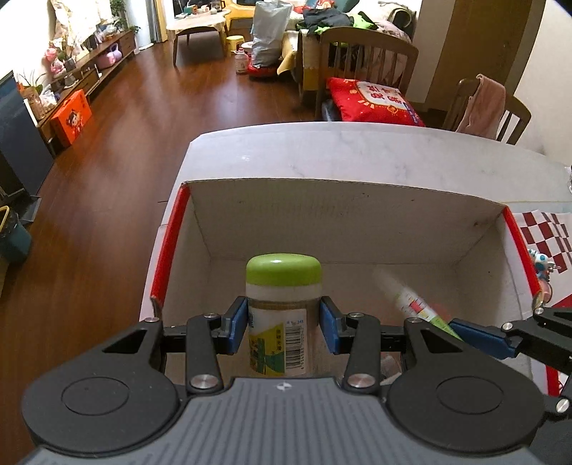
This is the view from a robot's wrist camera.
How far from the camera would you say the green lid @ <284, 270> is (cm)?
approx. 14.0 cm

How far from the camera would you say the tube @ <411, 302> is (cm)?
approx. 17.3 cm

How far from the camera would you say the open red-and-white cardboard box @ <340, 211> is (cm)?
approx. 20.5 cm

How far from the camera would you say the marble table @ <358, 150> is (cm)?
approx. 37.4 cm

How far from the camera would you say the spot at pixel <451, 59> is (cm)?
approx. 148.9 cm

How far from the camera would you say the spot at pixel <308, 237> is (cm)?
approx. 23.2 cm

